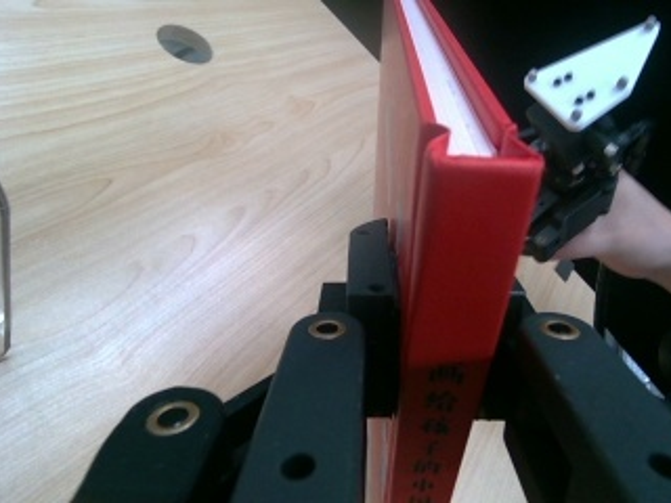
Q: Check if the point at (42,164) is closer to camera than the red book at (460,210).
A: No.
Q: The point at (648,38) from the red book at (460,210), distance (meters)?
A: 0.275 meters.
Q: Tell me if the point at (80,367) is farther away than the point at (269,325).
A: No.
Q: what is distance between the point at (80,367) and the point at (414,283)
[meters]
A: 0.245 meters.
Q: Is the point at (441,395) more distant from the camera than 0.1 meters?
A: No.
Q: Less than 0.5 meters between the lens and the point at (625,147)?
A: Yes.
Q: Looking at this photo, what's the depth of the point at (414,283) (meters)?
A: 0.064 meters.
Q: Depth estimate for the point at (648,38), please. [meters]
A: 0.245 meters.
